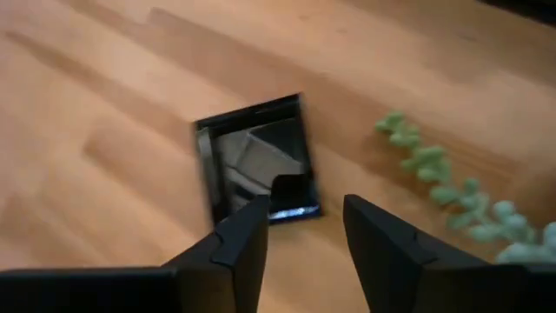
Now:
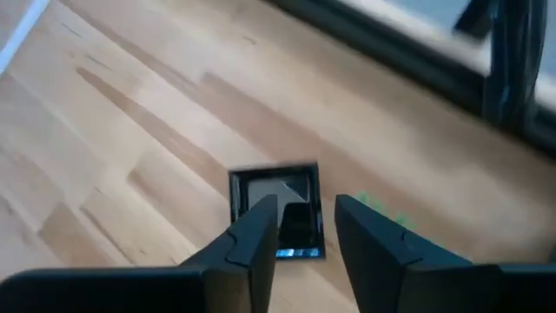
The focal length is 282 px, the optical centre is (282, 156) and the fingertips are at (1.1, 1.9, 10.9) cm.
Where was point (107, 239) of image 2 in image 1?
[69, 228]
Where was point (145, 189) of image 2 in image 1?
[105, 164]
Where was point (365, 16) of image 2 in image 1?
out of view
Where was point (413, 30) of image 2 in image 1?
out of view
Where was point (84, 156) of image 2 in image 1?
[29, 135]
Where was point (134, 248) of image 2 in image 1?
[101, 233]
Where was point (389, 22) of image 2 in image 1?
out of view
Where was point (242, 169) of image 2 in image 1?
[211, 119]
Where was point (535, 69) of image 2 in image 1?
out of view
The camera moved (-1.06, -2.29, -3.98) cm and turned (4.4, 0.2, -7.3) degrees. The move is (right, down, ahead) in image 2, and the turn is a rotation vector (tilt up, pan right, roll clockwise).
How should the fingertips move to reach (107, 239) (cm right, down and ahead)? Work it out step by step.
Match in image 1: (69, 228)
Lens distortion: small
With the camera's turn undone = (69, 228) rotated by (-4.4, -0.2, 7.3) degrees = (54, 223)
Shift in x = 54 - 107 = -53 px
Pixels from centre = 54 - 282 = -228 px
Depth = (focal length · move right - pixels from centre · move ahead) / shift = (282 · (-1.06) - (-228) · (-3.98)) / (-53) = (-298.92 - 907.44) / (-53) = -1206.36 / (-53) = 22.8 cm
Right of the camera ≈ -14.4 cm
Down from the camera ≈ 6.8 cm
From the fingertips = (right, down, depth) - fingertips = (-14.4, 6.8, 22.8) - (1.1, 1.9, 10.9) = (-15.5, 4.9, 11.9) cm
Would closing now pinch that exact spot? no
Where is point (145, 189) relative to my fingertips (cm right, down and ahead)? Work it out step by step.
Match in image 1: (105, 164)
Lens distortion: small
With the camera's turn undone = (105, 164) rotated by (-4.4, -0.2, 7.3) degrees = (102, 163)
Shift in x = 102 - 145 = -43 px
Pixels from centre = 102 - 282 = -180 px
Depth = (focal length · move right - pixels from centre · move ahead) / shift = (282 · (-1.06) - (-180) · (-3.98)) / (-43) = (-298.92 - 716.4) / (-43) = -1015.32 / (-43) = 23.6 cm
Right of the camera = (x - centre x) · depth / focal length = (145 - 282) · 23.6 / 282 = -11.5 cm
Down from the camera = (y - centre y) · depth / focal length = (189 - 156) · 23.6 / 282 = 2.8 cm
From the fingertips = (right, down, depth) - fingertips = (-11.5, 2.8, 23.6) - (1.1, 1.9, 10.9) = (-12.6, 0.9, 12.7) cm
Would closing now pinch that exact spot? no
